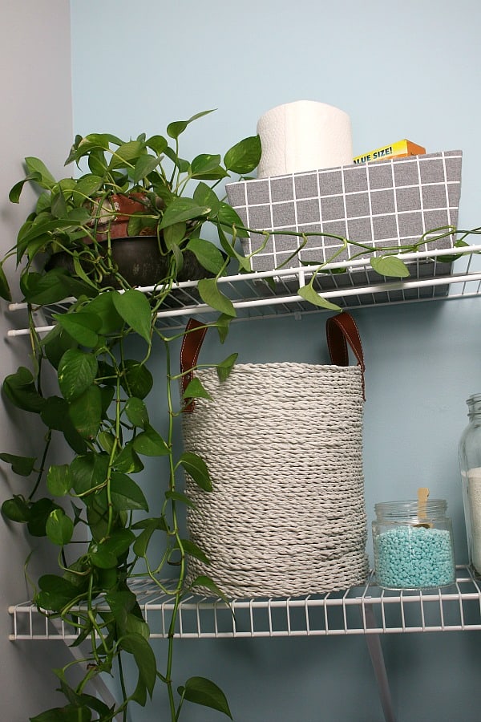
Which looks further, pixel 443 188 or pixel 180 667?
pixel 180 667

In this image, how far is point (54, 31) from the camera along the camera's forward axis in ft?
4.24

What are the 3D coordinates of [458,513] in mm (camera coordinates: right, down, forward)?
(343, 239, 1096)

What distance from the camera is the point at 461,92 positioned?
1.16 meters

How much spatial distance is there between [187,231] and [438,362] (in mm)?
457

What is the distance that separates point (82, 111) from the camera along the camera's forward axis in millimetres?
1340

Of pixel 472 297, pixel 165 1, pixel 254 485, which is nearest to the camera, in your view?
pixel 254 485

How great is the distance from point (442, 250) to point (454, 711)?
71cm

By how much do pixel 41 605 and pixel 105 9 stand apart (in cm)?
111

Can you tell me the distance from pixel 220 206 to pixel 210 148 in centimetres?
36

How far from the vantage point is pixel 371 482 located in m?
1.14

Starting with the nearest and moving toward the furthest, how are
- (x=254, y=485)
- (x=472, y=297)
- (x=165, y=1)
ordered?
(x=254, y=485) → (x=472, y=297) → (x=165, y=1)

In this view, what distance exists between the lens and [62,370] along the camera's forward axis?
819 millimetres

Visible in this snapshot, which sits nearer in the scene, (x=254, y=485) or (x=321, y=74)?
(x=254, y=485)

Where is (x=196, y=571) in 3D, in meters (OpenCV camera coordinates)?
(-0.06, 0.29, 0.95)

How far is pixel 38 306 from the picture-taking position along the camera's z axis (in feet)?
3.49

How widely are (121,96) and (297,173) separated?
20.6 inches

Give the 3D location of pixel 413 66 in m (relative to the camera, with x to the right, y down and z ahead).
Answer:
(0.29, -0.50, 1.19)

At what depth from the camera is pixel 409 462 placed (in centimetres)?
112

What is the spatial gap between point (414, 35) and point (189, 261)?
0.58m

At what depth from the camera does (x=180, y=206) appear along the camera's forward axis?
2.91 feet

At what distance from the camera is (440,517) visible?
2.96 ft
